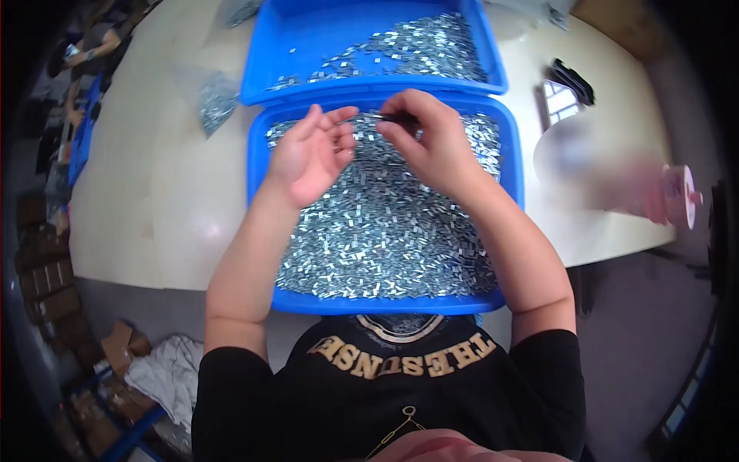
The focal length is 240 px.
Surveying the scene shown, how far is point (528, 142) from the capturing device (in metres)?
0.302

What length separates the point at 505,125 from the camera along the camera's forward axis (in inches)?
10.11

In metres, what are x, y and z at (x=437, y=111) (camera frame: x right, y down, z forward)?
(0.062, -0.110, 0.173)

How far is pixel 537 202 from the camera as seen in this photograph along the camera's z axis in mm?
306

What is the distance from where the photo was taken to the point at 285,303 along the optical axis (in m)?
0.333

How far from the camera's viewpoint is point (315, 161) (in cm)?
25.2

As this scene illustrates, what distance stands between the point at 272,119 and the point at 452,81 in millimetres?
260

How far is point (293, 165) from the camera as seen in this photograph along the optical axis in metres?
0.227

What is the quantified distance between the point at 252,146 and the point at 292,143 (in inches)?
4.64

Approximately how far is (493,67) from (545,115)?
0.124 m

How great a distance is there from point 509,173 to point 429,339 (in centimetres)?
24.0

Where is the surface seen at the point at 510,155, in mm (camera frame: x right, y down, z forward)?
(199, -116, 265)

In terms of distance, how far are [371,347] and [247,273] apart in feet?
0.539

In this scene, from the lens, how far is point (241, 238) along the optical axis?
0.245 metres

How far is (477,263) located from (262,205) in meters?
0.288

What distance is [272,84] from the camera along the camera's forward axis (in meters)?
0.301

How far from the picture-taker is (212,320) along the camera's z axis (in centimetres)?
25.5

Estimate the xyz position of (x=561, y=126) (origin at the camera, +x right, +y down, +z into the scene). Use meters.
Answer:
(0.315, -0.184, 0.247)
